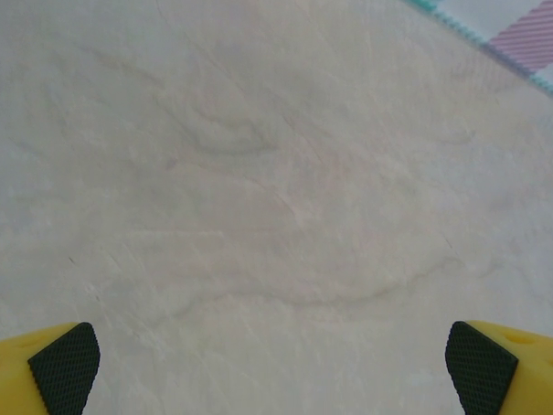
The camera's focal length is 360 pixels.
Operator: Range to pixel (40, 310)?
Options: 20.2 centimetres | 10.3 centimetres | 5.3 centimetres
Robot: 20.2 centimetres
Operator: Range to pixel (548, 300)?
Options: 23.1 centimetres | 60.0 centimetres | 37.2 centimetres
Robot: 37.2 centimetres
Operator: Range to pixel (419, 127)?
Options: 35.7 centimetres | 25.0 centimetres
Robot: 35.7 centimetres
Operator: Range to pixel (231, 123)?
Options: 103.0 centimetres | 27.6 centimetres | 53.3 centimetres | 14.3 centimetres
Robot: 27.6 centimetres
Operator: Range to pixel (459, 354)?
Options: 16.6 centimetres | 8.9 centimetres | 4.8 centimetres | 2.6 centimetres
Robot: 8.9 centimetres
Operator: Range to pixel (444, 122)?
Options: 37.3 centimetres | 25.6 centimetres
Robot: 37.3 centimetres
